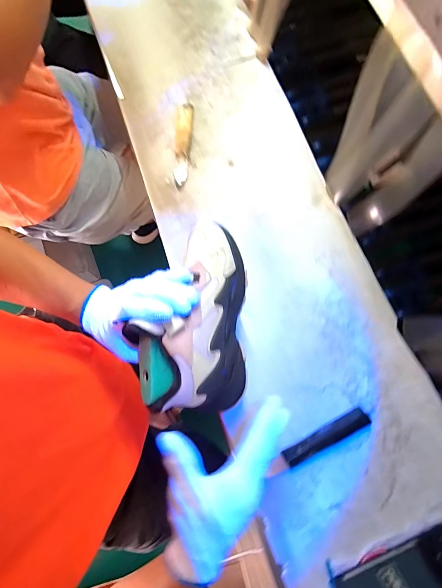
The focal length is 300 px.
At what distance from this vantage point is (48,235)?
2.490 ft

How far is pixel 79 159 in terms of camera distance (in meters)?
0.718

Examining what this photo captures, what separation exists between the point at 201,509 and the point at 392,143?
50.3 centimetres

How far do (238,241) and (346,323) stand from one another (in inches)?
8.30

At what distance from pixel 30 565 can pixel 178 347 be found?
234 millimetres

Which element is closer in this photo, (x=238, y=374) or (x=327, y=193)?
(x=238, y=374)

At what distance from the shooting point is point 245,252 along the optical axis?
0.498 meters

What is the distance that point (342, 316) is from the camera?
0.473 metres

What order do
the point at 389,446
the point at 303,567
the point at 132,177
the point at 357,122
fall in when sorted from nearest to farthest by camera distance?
the point at 303,567 → the point at 389,446 → the point at 357,122 → the point at 132,177

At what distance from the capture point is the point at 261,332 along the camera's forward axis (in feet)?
1.500

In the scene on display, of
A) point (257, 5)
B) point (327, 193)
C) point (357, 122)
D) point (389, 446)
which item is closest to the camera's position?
point (389, 446)

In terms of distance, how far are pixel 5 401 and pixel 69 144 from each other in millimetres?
659

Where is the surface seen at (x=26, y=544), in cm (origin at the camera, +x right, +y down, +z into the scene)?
(-16.7, 21.7, 21.3)

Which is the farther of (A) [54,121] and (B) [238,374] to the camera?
(A) [54,121]

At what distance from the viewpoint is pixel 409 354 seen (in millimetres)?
462

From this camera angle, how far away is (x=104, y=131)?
0.947 metres

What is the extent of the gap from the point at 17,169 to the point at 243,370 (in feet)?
2.048

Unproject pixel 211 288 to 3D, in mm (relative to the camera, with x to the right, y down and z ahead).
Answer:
(-14, -2, 366)

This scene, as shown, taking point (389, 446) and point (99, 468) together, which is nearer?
point (99, 468)

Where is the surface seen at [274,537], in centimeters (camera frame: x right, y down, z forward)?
(7.1, 33.0, 36.5)

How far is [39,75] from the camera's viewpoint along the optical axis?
2.010 ft

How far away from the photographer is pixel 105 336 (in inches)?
14.44

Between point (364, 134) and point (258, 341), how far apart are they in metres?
0.320
